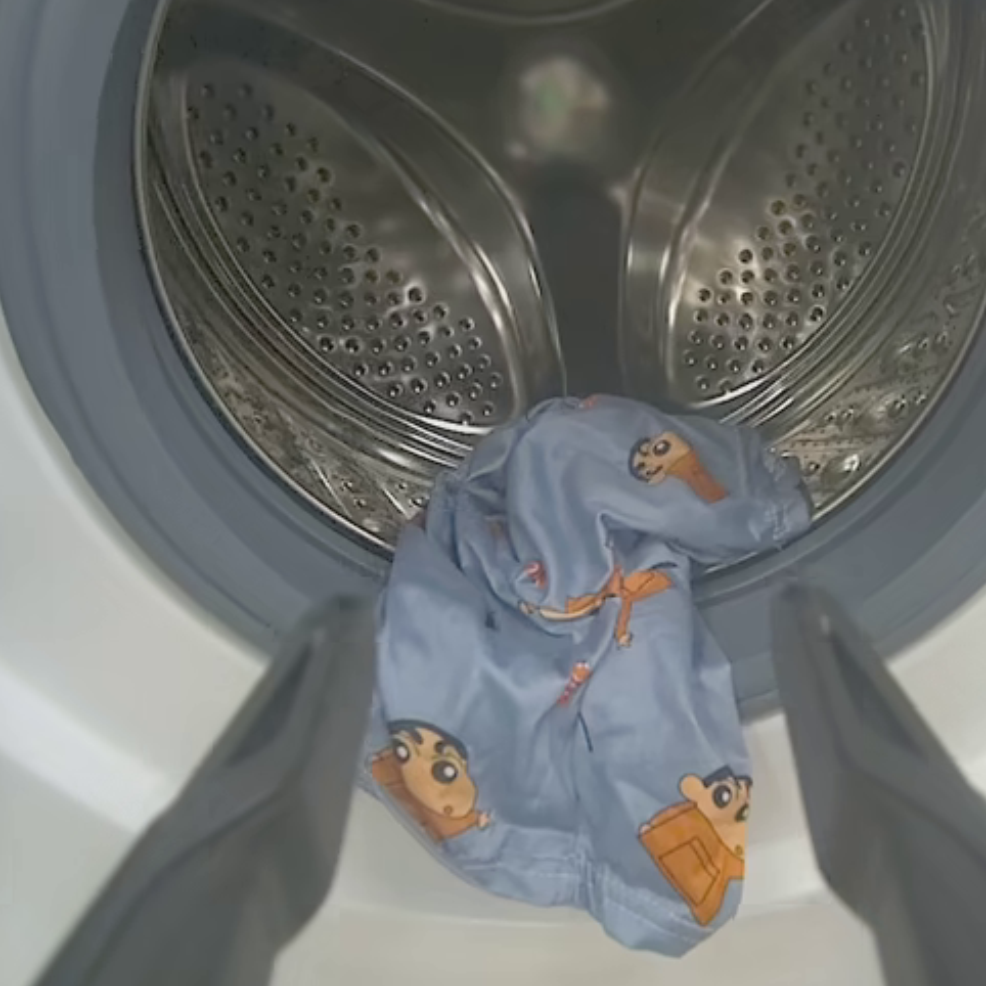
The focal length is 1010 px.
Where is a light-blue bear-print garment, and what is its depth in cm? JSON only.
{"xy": [561, 772], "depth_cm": 32.7}
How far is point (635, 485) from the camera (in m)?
0.386
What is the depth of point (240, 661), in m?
0.324
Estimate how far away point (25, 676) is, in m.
0.317
